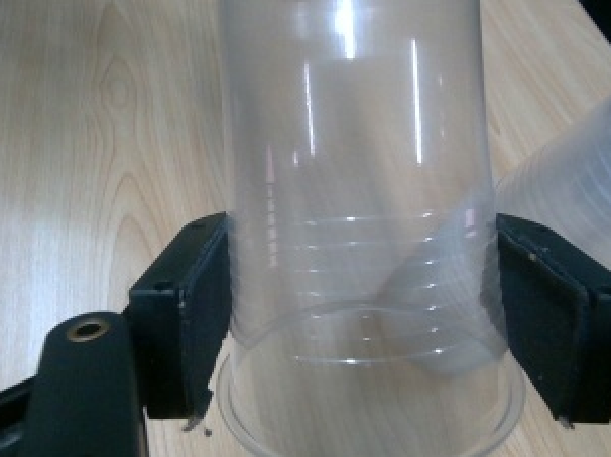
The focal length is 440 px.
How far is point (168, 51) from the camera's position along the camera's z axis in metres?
0.313

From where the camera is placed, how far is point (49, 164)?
253 mm

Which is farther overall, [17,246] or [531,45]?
[531,45]

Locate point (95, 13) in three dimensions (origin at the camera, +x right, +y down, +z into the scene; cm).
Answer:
(-15.1, -15.6, 31.7)

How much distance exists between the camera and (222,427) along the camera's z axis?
0.207 metres

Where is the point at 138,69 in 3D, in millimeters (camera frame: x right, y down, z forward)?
(-114, -108, 299)

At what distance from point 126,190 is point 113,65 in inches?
3.97

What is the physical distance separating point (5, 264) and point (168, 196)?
87 millimetres

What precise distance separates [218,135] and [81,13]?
14.2 centimetres

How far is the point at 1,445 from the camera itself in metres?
0.063

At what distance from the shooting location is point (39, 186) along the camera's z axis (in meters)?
0.246

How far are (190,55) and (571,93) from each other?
1.100ft

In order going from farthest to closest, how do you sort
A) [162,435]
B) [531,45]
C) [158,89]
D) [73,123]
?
[531,45], [158,89], [73,123], [162,435]

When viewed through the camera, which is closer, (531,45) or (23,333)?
(23,333)

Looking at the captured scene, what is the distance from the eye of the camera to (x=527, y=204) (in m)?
0.148

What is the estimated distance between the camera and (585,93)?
0.396 m

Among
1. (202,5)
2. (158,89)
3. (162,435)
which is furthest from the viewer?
(202,5)

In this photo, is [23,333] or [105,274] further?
[105,274]

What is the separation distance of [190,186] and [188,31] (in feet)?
0.453

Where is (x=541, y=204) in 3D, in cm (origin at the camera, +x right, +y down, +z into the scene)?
(7.8, -0.8, 14.1)

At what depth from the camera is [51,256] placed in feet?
0.752

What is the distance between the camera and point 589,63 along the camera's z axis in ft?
1.381

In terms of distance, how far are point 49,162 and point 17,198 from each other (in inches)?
1.09
